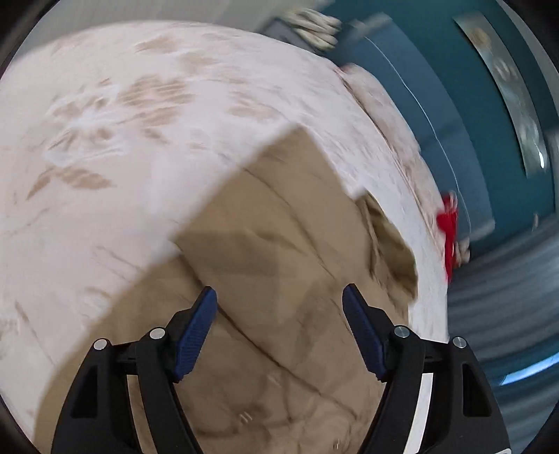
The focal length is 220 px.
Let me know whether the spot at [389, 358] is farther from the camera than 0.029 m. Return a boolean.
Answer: true
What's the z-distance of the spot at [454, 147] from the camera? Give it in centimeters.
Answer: around 112.5 cm
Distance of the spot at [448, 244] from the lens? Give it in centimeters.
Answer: around 125.0 cm
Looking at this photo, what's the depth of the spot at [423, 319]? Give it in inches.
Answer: around 26.0 in
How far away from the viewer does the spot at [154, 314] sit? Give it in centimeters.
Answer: around 12.7 cm
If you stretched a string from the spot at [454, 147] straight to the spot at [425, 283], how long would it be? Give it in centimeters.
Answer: around 112.8 cm
